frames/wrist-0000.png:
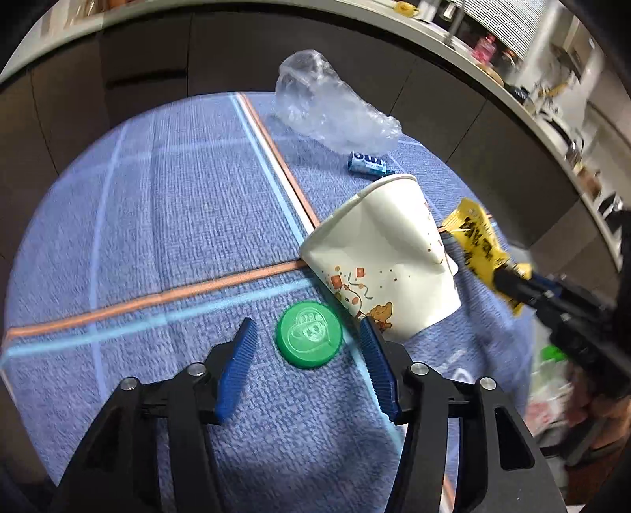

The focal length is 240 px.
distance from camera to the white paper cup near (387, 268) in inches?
4.8 inches
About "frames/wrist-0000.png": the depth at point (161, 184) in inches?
6.5 inches
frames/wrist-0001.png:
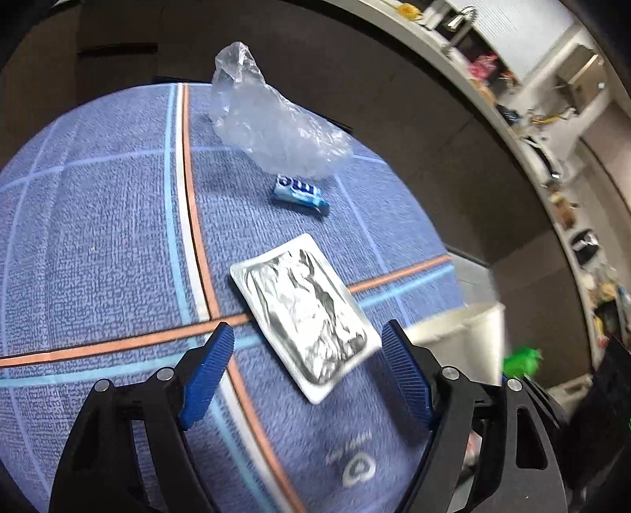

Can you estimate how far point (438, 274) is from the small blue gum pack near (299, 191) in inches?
6.9 inches
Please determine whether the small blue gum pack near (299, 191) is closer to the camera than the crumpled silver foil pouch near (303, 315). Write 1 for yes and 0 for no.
0
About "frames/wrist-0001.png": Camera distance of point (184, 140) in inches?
7.0 inches
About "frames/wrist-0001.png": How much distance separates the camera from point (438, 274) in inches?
9.6 inches
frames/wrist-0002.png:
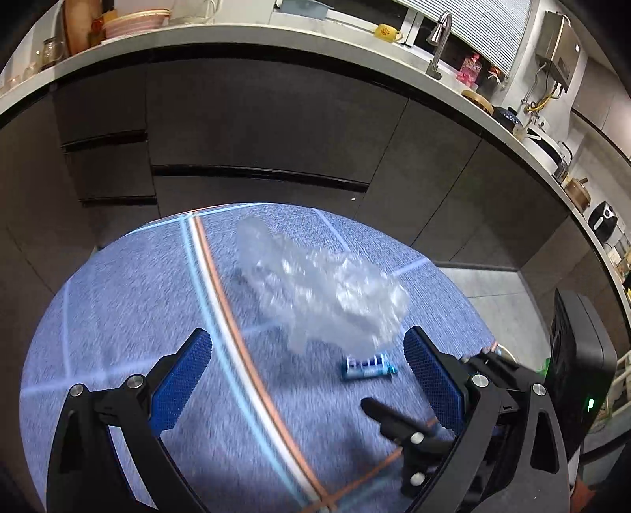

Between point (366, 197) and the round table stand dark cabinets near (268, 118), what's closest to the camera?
the round table stand dark cabinets near (268, 118)
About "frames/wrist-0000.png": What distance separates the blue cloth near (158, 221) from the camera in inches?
5.8 inches
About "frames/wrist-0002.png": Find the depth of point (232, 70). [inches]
15.6 inches
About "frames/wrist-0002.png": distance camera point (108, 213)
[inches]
24.7 inches
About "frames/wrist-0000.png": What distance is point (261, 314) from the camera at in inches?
5.3 inches
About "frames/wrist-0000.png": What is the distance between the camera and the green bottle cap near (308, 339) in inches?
4.9 inches
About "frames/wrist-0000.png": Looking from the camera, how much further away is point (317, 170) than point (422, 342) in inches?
2.8 inches
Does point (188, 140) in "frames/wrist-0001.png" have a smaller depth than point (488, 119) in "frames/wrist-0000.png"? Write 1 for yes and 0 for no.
1
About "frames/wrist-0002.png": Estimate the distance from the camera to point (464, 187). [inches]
29.8 inches
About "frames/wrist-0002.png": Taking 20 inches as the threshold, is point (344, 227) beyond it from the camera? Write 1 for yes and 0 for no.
0
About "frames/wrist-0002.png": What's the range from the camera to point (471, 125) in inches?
21.4 inches
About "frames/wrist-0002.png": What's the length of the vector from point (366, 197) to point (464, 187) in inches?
16.1 inches
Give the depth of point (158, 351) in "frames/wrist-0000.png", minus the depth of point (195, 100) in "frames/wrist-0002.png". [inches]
-13.0 inches
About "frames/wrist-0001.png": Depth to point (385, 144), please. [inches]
29.0 inches
